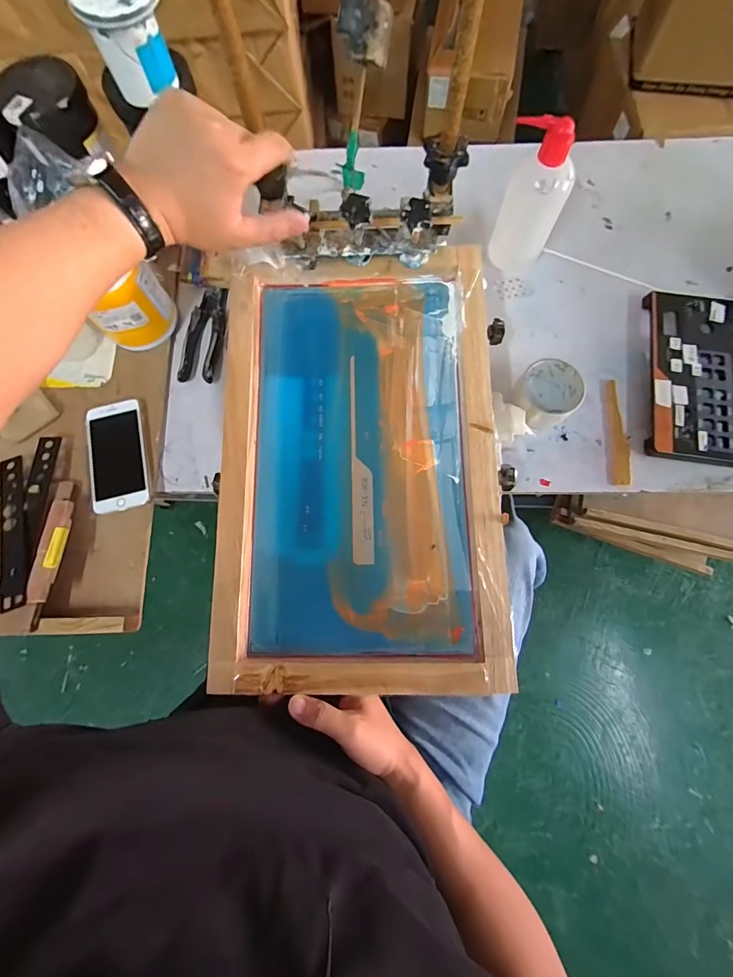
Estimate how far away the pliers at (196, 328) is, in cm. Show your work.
Edge pixels: (225, 288), (206, 383)
True size across the view: about 14.5 cm
Size in pixels = sqrt((225 - 206)^2 + (383 - 288)^2) = 97 px
Focal length: about 400 px
Distance from the camera = focal length * true size / size in pixels = 400 * 14.5 / 97 = 59.8 cm
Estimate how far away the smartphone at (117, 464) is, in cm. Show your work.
Edge pixels: (111, 404), (123, 512)
True size across the view: about 14.9 cm
Size in pixels = sqrt((123 - 111)^2 + (512 - 404)^2) = 109 px
Distance from the camera = focal length * true size / size in pixels = 400 * 14.9 / 109 = 54.7 cm
